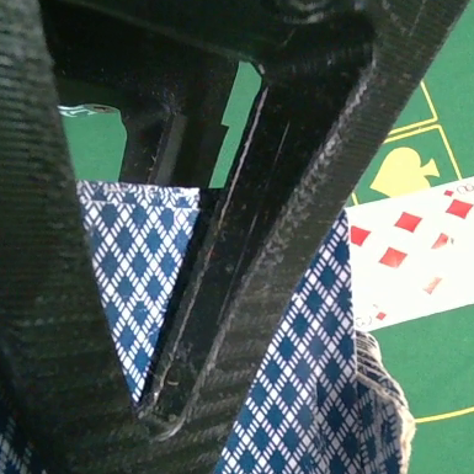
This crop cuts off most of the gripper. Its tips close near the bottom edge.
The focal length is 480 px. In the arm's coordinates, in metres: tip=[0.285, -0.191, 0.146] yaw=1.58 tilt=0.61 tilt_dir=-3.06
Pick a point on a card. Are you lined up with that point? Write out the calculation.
Card: at (430, 253)
Going straight down, the gripper lands at: (221, 466)
Error right in the picture: about 0.097 m
Error up in the picture: about 0.075 m
Picture right, in the arm's axes = (cos(yaw), sin(yaw)) = (cos(1.58), sin(1.58)) = (-0.009, 1.000)
Picture up, in the arm's axes = (-sin(yaw), cos(yaw)) = (-1.000, -0.009)
Move = error right * picture right + error up * picture up = 0.097 * (-0.009, 1.000) + 0.075 * (-1.000, -0.009) = (-0.076, 0.096) m
Target = tip + move = (0.285, -0.191) + (-0.076, 0.096) = (0.209, -0.095) m
Length of the move = sqrt((-0.076)^2 + 0.096^2) = 0.122 m
Lined up (within 0.02 m)? 0.122 >= 0.02, so no
